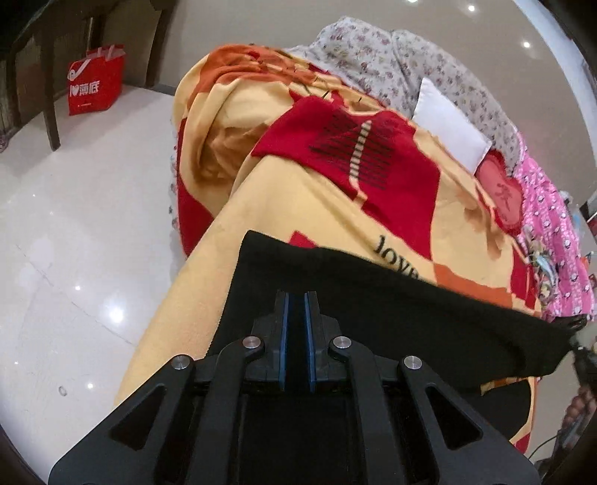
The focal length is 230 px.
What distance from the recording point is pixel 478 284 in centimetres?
26.6

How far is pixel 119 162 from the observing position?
69.6 centimetres

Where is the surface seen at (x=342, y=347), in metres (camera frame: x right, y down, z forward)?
(0.016, 0.036, 0.073)

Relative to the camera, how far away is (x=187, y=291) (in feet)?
0.415

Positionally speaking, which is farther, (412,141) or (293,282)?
(412,141)

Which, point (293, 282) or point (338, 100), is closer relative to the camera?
point (293, 282)

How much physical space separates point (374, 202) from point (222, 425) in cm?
24.9

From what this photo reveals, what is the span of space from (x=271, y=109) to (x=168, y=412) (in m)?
0.344

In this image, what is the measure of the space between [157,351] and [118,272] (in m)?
0.609

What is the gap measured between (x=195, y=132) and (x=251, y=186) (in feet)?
0.613

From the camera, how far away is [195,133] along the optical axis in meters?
0.289

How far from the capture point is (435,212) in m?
0.273

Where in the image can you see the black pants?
(410, 317)

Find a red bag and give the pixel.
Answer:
[95,80]

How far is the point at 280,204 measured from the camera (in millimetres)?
190

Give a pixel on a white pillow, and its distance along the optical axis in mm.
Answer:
(448, 123), 613 mm

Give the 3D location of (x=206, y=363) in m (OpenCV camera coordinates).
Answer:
(-0.032, 0.043, 0.070)

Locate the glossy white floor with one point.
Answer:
[75, 224]

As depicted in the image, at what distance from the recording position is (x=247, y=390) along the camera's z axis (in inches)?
2.48

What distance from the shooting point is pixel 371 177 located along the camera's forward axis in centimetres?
26.3

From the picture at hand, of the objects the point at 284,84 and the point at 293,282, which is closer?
the point at 293,282
